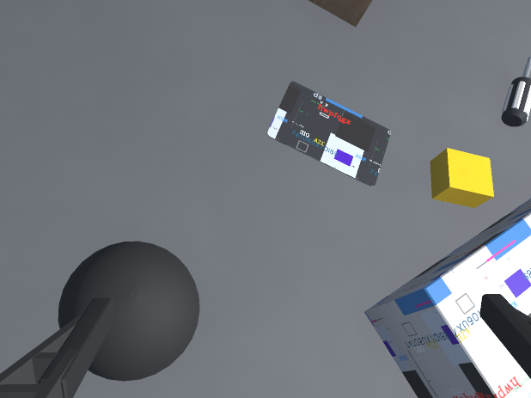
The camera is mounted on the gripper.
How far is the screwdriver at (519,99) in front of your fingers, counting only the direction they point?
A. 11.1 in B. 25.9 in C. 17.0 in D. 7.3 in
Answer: A
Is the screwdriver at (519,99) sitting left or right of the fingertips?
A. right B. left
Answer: A
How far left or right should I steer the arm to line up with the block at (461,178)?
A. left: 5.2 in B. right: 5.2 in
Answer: B
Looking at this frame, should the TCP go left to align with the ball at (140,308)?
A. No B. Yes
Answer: B
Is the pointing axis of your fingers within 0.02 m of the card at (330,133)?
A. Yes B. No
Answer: B
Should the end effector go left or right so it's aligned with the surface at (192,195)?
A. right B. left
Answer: B
